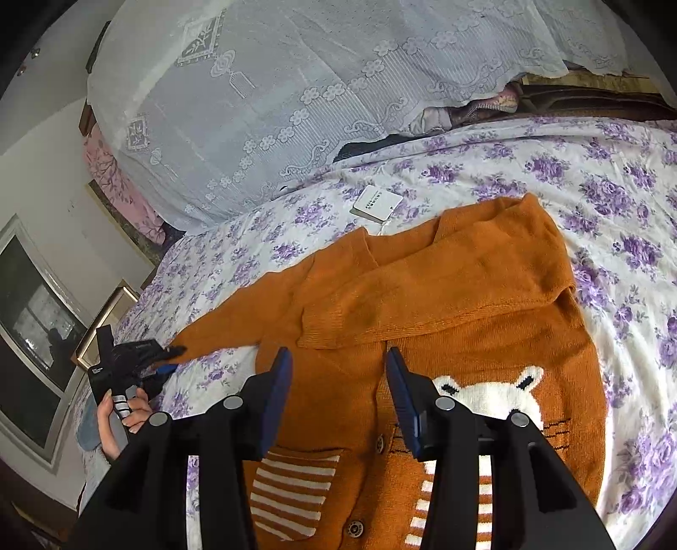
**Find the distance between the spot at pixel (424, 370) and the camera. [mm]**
163 mm

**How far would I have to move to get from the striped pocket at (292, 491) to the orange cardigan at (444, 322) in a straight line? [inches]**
6.7 in

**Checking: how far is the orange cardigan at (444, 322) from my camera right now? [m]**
0.187 m

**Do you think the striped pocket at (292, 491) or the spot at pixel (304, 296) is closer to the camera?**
the striped pocket at (292, 491)

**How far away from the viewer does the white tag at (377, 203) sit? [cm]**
38.2 cm

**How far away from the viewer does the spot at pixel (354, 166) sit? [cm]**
48.6 cm

